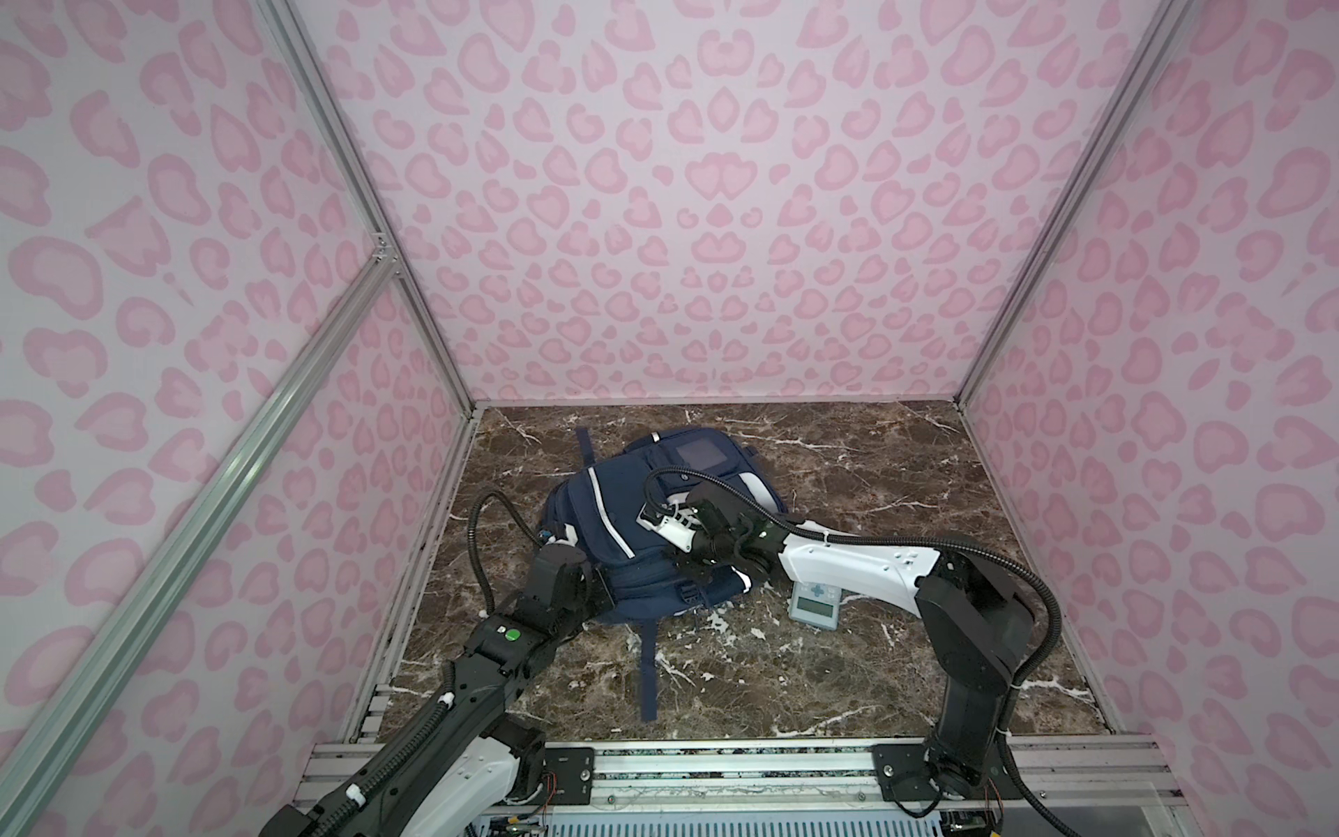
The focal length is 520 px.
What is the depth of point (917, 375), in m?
1.225
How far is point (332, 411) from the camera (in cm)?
83.0
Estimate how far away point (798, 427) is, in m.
1.185
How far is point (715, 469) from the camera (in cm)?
100.8
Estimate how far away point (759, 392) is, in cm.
125.3
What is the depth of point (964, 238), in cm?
96.9
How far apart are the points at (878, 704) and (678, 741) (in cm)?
31.5
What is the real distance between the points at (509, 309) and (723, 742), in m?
0.890
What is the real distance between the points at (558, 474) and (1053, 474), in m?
0.975
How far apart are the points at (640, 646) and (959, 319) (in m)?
0.924
